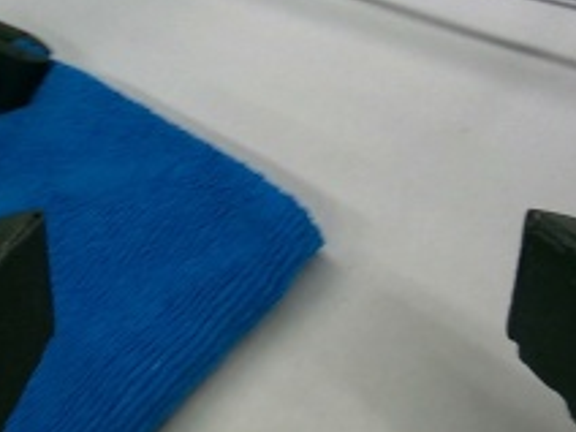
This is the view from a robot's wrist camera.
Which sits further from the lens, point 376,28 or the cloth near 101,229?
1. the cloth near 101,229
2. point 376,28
2
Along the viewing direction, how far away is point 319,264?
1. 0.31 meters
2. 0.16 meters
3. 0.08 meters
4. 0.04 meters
2
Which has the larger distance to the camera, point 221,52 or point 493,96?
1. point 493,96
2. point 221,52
2
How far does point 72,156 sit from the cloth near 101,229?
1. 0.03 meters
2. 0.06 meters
1
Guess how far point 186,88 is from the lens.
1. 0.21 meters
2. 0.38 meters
1
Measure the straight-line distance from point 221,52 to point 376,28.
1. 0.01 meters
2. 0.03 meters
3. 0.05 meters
3
